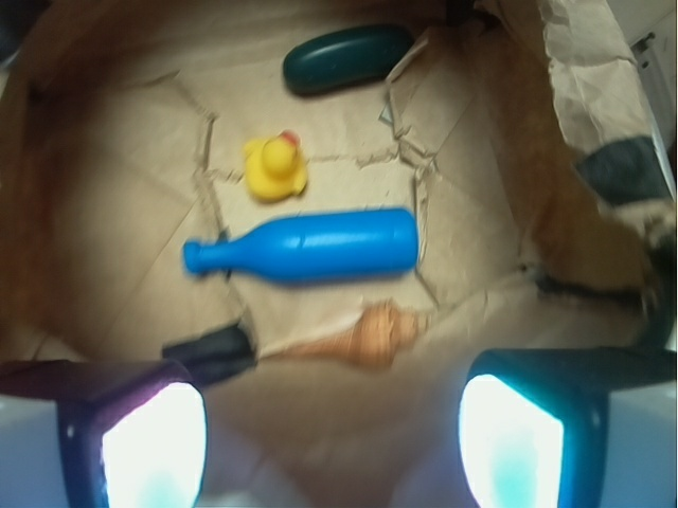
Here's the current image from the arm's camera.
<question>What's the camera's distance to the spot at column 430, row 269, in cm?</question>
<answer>approx. 18.4 centimetres</answer>
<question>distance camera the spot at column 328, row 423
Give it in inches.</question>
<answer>approx. 6.9 inches</answer>
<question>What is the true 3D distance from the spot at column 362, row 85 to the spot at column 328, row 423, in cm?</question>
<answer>approx. 18.3 centimetres</answer>
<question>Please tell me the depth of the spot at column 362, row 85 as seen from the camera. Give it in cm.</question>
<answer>approx. 19.4 centimetres</answer>
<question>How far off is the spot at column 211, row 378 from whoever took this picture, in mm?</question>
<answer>approx. 177 millimetres</answer>
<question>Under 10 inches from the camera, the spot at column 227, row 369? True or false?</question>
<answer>true</answer>
